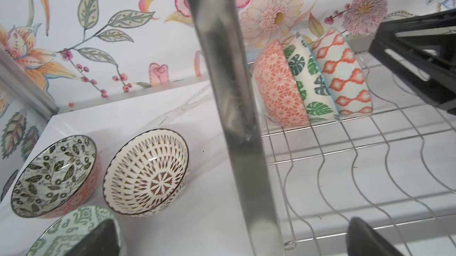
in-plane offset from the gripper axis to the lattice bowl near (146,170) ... Left 12.3 centimetres; down 15.5 centimetres.
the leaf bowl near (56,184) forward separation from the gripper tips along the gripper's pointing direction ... 21.3 centimetres.
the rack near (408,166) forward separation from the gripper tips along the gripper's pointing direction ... 16.2 centimetres.
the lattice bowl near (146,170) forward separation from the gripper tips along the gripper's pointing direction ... 20.4 centimetres.
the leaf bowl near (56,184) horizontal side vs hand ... Left.
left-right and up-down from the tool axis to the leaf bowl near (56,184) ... Left 27.2 centimetres; down 18.7 centimetres.
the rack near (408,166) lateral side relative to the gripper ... Right.
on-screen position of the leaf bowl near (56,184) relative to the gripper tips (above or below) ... Above.
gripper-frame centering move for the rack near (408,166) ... Right 22.2 centimetres; down 11.4 centimetres.
